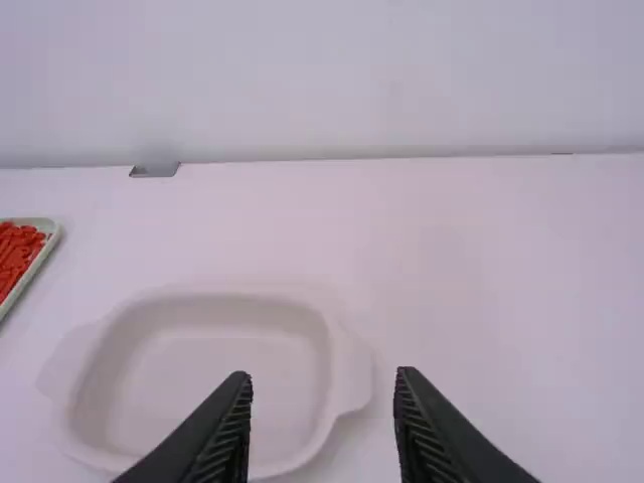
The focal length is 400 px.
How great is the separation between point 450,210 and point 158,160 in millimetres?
413

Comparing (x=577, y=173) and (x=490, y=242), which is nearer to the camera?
(x=490, y=242)

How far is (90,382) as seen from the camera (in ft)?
0.937

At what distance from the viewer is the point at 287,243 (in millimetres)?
430

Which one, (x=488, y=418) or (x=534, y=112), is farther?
(x=534, y=112)

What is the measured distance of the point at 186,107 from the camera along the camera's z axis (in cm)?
52.0

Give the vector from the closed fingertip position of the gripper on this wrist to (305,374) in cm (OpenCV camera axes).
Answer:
(-1.5, 6.7, 21.8)

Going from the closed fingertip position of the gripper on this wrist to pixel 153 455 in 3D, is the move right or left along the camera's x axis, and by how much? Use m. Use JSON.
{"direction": "left", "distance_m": 0.026}

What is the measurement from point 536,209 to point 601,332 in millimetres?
169

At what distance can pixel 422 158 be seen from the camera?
54.8cm

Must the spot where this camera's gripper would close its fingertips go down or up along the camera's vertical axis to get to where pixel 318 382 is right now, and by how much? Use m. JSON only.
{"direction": "down", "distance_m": 0.070}

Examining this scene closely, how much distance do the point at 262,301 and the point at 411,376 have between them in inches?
10.11

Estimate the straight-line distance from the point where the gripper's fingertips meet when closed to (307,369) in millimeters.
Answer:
230

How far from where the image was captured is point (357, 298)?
37.2cm

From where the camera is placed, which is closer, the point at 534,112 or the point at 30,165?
the point at 534,112

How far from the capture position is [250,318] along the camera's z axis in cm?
34.2

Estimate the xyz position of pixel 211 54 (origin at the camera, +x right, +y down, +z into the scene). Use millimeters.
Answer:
(-135, -232, 475)

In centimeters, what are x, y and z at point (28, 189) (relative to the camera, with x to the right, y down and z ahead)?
(-39.2, -7.5, 51.9)

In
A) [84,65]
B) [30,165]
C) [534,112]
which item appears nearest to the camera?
[84,65]

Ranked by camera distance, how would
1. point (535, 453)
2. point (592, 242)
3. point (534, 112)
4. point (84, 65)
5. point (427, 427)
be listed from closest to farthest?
point (427, 427)
point (535, 453)
point (592, 242)
point (84, 65)
point (534, 112)

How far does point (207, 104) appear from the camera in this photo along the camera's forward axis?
51.6 cm

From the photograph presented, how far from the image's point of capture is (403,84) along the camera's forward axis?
1.632ft

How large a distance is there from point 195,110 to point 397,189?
286 mm

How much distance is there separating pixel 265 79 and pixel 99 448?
1.388ft

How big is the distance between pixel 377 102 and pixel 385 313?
294 mm

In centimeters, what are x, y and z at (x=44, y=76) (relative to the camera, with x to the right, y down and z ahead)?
(-35.2, -21.4, 49.3)

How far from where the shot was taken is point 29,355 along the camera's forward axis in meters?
0.337
